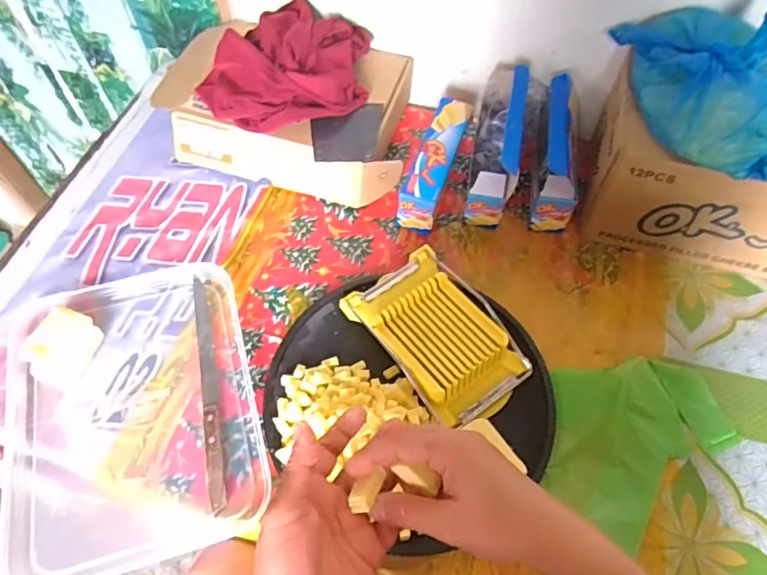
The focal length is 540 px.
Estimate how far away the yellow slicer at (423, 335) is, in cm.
59.0
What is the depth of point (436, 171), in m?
0.677
